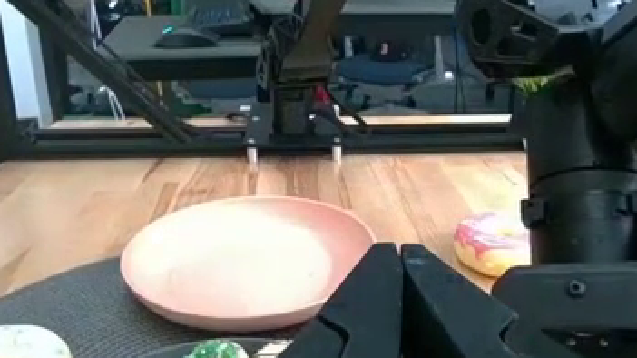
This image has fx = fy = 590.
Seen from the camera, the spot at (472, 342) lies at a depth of 6.7 centimeters.
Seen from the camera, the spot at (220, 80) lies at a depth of 116.7 centimeters.
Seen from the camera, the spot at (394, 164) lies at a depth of 73.5 centimeters.
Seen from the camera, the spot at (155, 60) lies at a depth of 111.1 centimeters.
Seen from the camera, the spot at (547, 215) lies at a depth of 26.1 centimeters.
